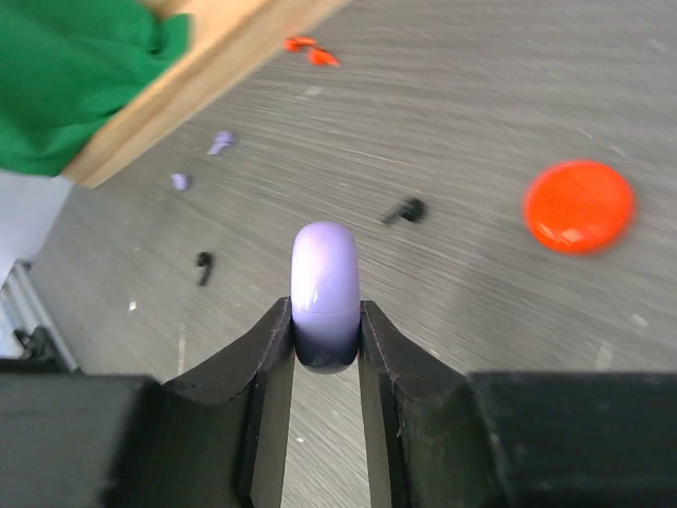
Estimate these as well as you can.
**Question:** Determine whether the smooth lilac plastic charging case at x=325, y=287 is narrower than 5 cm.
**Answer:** Yes.

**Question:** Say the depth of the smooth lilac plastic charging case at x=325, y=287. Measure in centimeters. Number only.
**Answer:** 11

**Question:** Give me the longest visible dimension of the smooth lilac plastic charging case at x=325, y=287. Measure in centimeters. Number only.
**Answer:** 4

